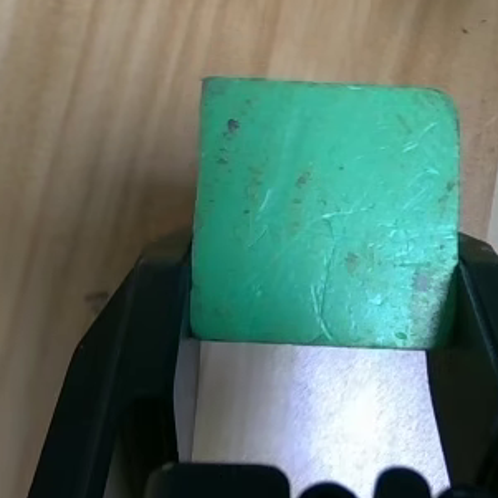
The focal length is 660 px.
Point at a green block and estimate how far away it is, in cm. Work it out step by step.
Position in the image: (328, 204)
Edges: (196, 207), (457, 219)
Apparent span = sqrt((457 - 196)**2 + (219 - 207)**2) = 261 px
Actual span ~ 3.9 cm
Distance from the camera = focal length * actual span / apparent span = 660 * 3.9 / 261 = 9.9 cm
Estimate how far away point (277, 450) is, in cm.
19.3
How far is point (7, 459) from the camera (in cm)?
18.5
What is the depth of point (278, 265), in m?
0.096
